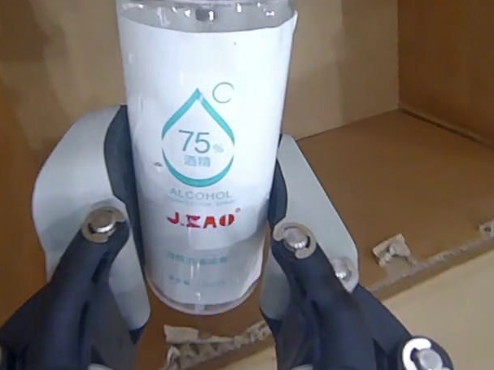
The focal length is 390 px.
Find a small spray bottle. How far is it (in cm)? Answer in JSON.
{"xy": [207, 24], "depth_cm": 8.0}
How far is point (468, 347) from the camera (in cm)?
18.0
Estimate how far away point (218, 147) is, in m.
0.094
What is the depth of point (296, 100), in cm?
30.3
